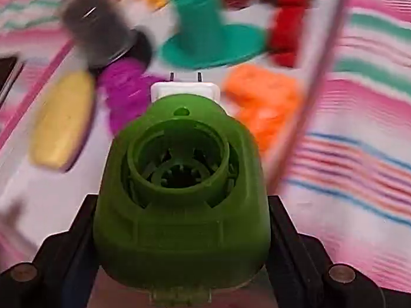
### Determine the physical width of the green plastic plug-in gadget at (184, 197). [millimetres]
46

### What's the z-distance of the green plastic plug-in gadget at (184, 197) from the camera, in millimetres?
88

